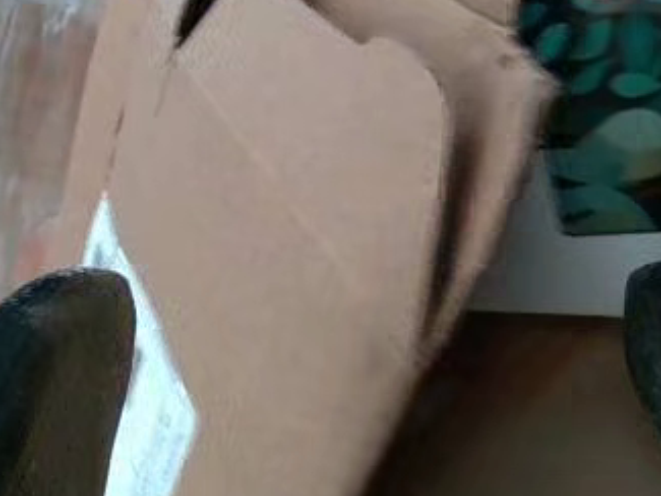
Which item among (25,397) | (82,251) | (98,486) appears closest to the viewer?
(25,397)

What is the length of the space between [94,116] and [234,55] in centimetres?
11.7

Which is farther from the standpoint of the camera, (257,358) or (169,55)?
(169,55)

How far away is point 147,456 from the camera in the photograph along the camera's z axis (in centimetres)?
17.3

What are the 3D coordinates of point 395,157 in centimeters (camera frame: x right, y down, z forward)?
(0.8, -1.2, 10.6)

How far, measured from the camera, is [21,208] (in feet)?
1.411

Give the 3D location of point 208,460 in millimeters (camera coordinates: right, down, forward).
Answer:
(-22, 38, 148)

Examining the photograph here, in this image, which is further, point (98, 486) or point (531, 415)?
point (531, 415)

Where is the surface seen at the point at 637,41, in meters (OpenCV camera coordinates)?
(0.039, -0.026, 0.104)

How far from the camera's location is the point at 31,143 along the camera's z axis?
17.45 inches

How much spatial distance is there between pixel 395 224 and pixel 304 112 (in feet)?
0.110

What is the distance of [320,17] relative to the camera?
0.132 metres

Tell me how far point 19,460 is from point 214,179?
100 mm

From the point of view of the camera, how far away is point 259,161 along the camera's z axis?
0.467 feet

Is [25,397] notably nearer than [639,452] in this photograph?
Yes

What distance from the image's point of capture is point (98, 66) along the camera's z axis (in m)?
0.257

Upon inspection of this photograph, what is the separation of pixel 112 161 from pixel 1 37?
16.69 inches

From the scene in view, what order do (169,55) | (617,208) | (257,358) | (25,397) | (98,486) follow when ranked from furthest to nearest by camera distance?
(169,55) → (257,358) → (617,208) → (98,486) → (25,397)

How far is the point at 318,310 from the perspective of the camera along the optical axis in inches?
4.65

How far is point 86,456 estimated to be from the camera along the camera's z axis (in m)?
0.083

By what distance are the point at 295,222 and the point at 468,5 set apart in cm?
4.1

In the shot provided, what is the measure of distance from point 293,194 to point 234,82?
37mm

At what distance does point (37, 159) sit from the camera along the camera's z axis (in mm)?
424
